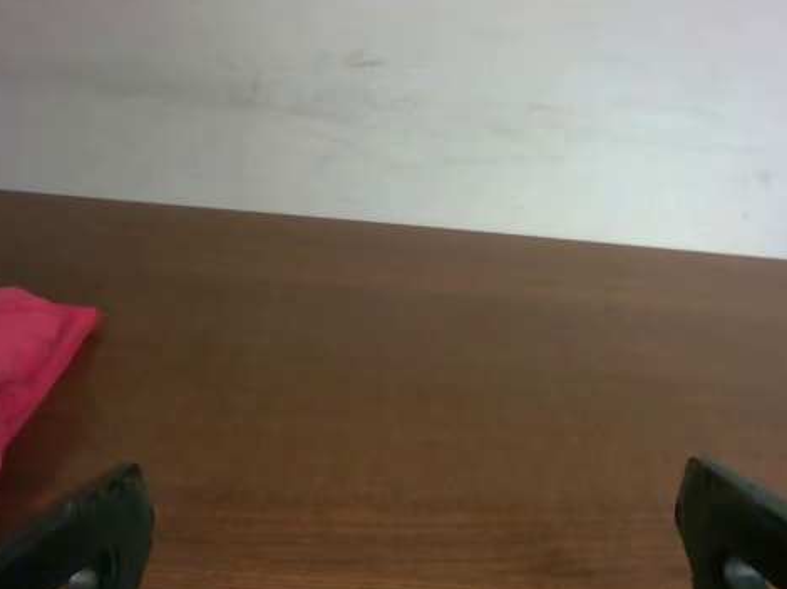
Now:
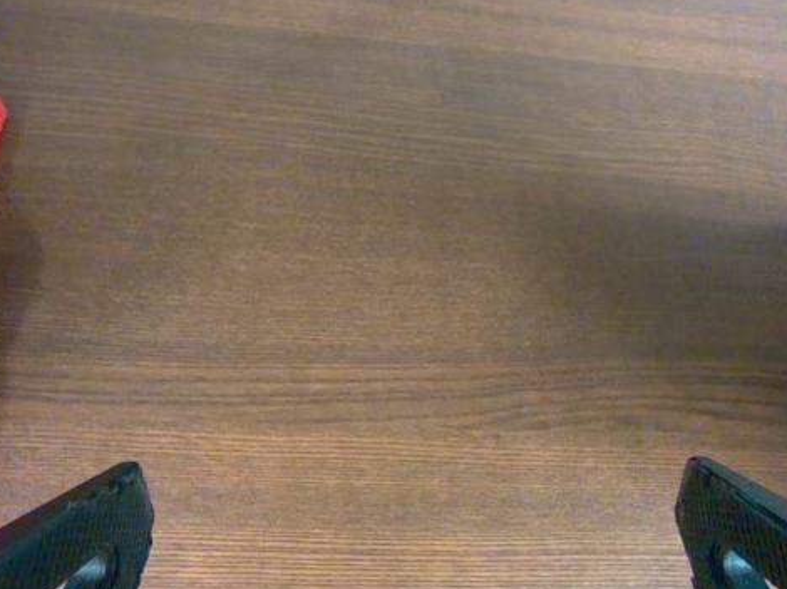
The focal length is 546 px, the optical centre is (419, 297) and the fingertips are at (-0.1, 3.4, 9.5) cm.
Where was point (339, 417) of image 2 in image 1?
[364, 559]
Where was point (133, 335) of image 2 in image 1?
[165, 481]
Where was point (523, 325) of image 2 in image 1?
[544, 481]
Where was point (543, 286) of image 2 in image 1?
[559, 451]
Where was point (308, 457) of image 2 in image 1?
out of view
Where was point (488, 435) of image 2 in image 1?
[527, 582]
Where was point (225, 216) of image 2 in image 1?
[265, 394]
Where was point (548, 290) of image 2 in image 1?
[565, 454]
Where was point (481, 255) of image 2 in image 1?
[498, 427]
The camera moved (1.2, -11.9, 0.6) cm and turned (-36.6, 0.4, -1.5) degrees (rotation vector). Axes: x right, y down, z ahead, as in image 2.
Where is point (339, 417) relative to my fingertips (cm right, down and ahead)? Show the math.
In image 1: (364, 559)
Lens distortion: small
Without the rotation = (364, 559) rotated by (36.6, -0.4, 1.5) degrees = (363, 190)
Disparity in y = 190 − 417 = -227 px
Pixels from centre = 190 − 297 = -107 px
Depth = (focal length × move down − pixels from centre × move ahead) / disparity = (546 × (-11.9) − (-107) × 0.6) / (-227) = (-6497.4 − (-64.2)) / (-227) = -6433.2 / (-227) = 28.3 cm
Right of the camera = (x − centre x) × depth / focal length = (339 − 419) × 28.3 / 546 = -4.1 cm
Down from the camera = (y − centre y) × depth / focal length = (417 − 297) × 28.3 / 546 = 6.2 cm
From the fingertips = (right, down, depth) − fingertips = (-4.1, 6.2, 28.3) − (-0.1, 3.4, 9.5) = (-4.0, 2.8, 18.8) cm
Between the fingers? no
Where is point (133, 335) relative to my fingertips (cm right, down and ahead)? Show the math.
In image 1: (165, 481)
Lens distortion: small
Without the rotation = (165, 481) rotated by (36.6, -0.4, 1.5) degrees = (160, 113)
Disparity in y = 113 − 335 = -222 px
Pixels from centre = 113 − 297 = -184 px
Depth = (focal length × move down − pixels from centre × move ahead) / disparity = (546 × (-11.9) − (-184) × 0.6) / (-222) = (-6497.4 − (-110.4)) / (-222) = -6387 / (-222) = 28.8 cm
Right of the camera = (x − centre x) × depth / focal length = (133 − 419) × 28.8 / 546 = -15.1 cm
Down from the camera = (y − centre y) × depth / focal length = (335 − 297) × 28.8 / 546 = 2.0 cm
From the fingertips = (right, down, depth) − fingertips = (-15.1, 2.0, 28.8) − (-0.1, 3.4, 9.5) = (-15.0, -1.4, 19.3) cm
Between the fingers? no
